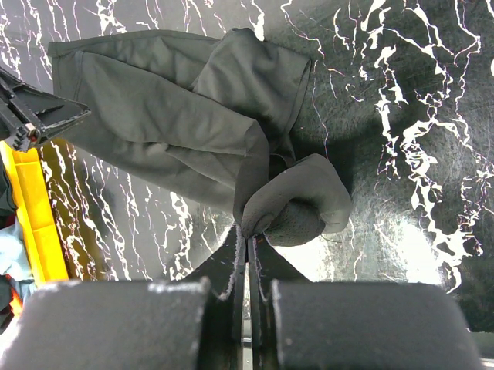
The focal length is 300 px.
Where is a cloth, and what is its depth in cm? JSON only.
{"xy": [193, 109], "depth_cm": 37.0}
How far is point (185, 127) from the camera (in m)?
0.38
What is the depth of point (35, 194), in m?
0.56
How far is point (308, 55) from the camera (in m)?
0.32
